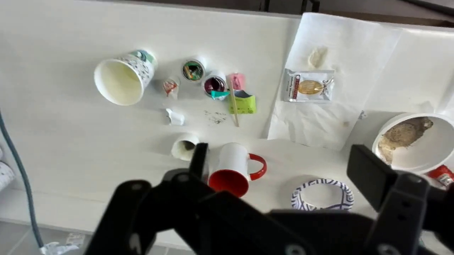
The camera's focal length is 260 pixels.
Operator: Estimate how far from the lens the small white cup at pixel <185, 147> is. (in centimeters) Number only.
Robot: 62.7
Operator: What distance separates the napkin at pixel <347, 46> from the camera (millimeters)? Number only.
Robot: 477
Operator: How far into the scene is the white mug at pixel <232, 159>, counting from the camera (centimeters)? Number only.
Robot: 57.3
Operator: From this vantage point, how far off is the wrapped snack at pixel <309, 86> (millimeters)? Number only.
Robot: 522
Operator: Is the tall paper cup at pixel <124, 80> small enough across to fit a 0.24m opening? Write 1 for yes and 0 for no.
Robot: 1
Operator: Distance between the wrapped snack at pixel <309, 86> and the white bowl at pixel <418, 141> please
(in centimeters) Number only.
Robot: 27.2
